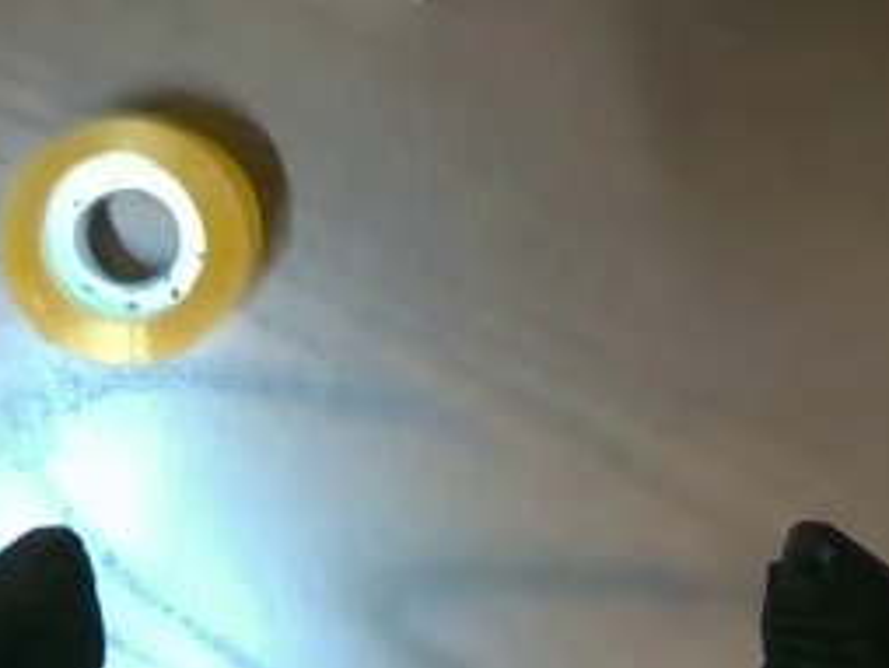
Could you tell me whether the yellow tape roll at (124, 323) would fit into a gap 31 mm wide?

no

